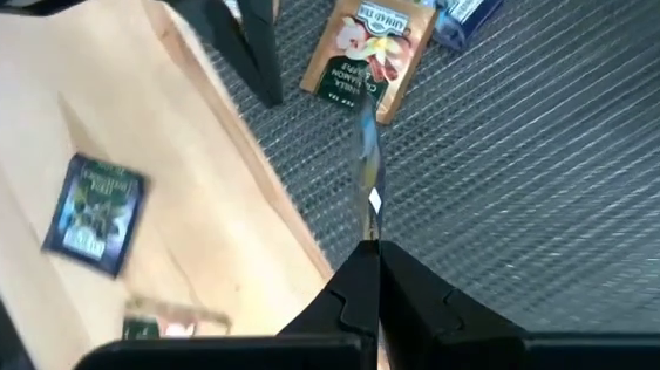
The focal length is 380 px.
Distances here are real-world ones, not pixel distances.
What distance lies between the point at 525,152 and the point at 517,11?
0.280 feet

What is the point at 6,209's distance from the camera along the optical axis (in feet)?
0.970

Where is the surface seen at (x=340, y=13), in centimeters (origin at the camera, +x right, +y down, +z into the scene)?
(0.7, -10.8, 24.2)

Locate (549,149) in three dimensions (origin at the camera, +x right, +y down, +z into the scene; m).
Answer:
(0.126, -0.021, 0.215)

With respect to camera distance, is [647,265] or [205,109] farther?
[205,109]

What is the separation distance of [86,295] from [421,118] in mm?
261

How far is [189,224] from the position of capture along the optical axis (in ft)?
0.859

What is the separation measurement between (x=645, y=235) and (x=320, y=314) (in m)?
0.220

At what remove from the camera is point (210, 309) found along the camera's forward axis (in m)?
0.254

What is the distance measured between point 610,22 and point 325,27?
16.7cm

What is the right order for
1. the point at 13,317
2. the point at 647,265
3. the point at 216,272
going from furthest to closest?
the point at 13,317 > the point at 216,272 > the point at 647,265

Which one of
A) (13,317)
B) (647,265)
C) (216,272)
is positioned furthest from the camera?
(13,317)

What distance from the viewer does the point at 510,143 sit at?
21.9cm

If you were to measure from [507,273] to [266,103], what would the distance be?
6.36 inches

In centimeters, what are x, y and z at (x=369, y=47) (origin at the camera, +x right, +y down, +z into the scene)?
(2.5, -8.5, 23.6)

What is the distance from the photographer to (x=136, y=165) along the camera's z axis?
10.76 inches

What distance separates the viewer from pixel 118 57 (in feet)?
0.928

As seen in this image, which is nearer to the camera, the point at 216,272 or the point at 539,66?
the point at 539,66

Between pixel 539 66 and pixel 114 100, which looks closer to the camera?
pixel 539 66

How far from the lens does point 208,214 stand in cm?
25.9

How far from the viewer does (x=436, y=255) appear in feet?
0.735

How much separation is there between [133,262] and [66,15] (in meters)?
0.194

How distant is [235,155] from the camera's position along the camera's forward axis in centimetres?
25.8
